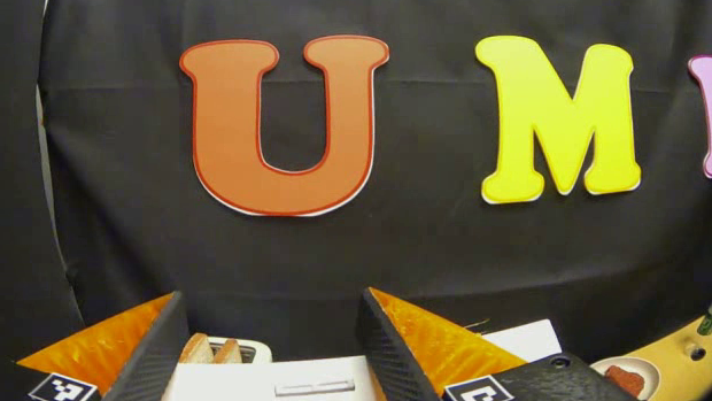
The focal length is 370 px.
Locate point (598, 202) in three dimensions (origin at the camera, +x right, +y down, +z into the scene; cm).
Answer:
(45.8, 2.6, 57.9)

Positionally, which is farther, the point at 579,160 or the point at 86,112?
the point at 579,160

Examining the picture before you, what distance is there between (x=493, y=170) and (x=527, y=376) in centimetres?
52.0

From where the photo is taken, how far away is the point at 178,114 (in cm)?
50.6

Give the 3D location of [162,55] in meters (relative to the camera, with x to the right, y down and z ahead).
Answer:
(-0.308, -0.261, 0.487)

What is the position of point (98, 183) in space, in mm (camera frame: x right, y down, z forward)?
(-419, -18, 495)

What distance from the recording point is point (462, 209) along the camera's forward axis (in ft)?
1.861

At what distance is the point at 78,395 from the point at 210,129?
0.514 metres

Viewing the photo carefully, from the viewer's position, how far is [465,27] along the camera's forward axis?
0.516 meters

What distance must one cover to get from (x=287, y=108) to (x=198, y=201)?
0.215 m

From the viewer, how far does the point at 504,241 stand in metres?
0.581

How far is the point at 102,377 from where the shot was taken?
77mm

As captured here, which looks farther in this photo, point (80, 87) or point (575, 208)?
point (575, 208)

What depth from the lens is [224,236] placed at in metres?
0.543

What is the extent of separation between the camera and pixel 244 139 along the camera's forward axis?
52.3 centimetres

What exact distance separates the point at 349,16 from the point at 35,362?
58.8cm

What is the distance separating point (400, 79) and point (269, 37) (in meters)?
0.217

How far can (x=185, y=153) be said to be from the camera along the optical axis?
0.517 m

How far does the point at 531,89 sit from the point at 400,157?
0.264 meters

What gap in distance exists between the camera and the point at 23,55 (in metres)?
0.370
